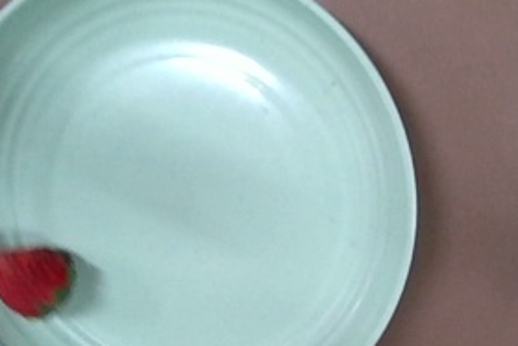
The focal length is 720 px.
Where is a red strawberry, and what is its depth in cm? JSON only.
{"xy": [30, 278], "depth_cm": 30.0}
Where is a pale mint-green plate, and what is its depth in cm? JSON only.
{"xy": [161, 117], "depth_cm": 30.1}
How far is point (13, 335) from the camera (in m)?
0.31
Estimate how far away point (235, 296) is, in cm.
31.1
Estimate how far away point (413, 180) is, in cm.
27.0
